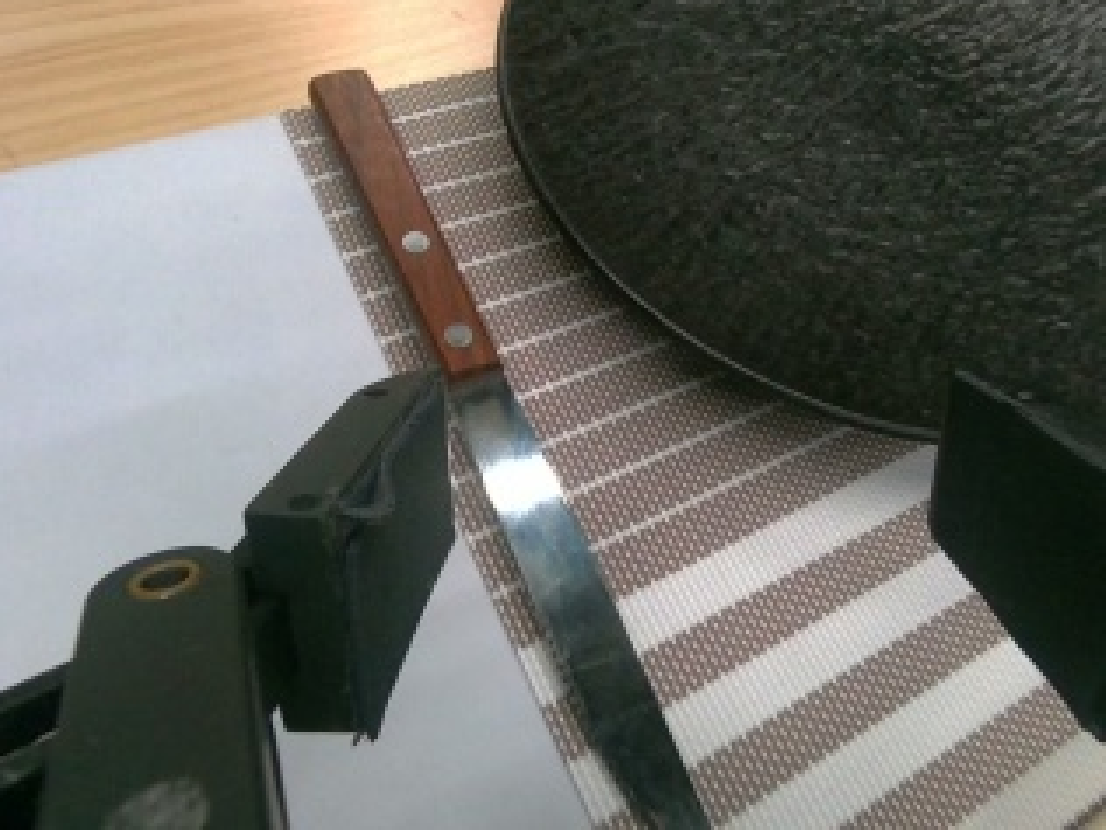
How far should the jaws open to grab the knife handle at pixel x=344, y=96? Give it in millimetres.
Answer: It measures about 13 mm.
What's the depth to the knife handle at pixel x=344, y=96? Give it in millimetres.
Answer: 193 mm, roughly.
